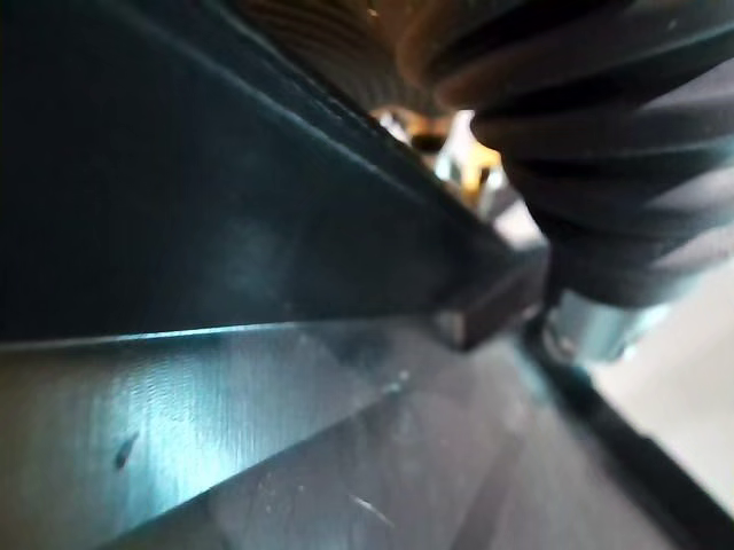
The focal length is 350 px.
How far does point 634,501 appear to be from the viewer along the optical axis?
0.597 ft

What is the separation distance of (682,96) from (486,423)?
11.7cm

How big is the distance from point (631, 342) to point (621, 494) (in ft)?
0.406

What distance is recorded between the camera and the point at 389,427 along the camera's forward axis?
103 mm

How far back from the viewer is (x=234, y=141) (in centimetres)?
6.5

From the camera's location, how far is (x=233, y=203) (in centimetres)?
7.1

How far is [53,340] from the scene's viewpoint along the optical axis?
2.72 inches

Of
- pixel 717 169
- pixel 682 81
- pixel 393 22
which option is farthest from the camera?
pixel 393 22

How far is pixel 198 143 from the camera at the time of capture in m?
0.064

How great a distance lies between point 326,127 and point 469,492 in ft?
0.331

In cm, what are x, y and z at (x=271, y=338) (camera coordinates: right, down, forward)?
(-3.1, 1.6, 9.9)

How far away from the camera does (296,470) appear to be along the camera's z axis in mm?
77

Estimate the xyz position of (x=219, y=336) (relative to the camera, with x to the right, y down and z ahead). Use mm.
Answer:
(-42, 14, 90)

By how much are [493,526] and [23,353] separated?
11.4cm

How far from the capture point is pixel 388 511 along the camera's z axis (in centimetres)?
8.2

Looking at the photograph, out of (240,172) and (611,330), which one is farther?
(611,330)

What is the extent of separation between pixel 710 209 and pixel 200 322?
4.51 inches

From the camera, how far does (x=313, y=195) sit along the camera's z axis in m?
0.077

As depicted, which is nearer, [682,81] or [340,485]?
[682,81]

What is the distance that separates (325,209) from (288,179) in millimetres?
13

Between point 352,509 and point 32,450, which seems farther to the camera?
point 352,509

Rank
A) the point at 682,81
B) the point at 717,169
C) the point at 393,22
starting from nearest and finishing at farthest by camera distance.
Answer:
the point at 682,81
the point at 717,169
the point at 393,22

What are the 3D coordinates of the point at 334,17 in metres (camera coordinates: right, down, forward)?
(-0.010, -0.060, 0.079)
